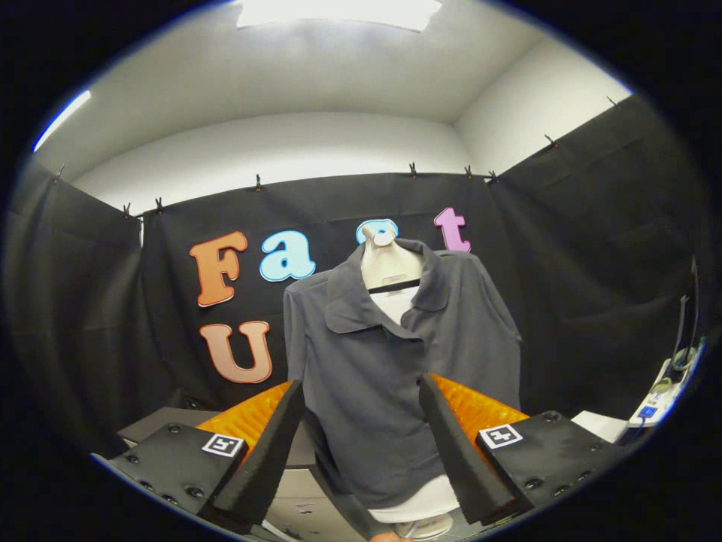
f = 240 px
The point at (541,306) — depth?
~42.0 inches
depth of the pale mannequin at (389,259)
~19.5 inches
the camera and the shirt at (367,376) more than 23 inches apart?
no
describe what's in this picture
A fisheye view past two gripper jaws shows a dark grey collared garment on a pale form, with black curtains and colourful letters behind it.
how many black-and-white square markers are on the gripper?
There are two square markers on the gripper.
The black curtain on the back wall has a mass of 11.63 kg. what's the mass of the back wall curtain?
The back wall curtain has a mass of 11.63 kg.
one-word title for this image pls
Shirt
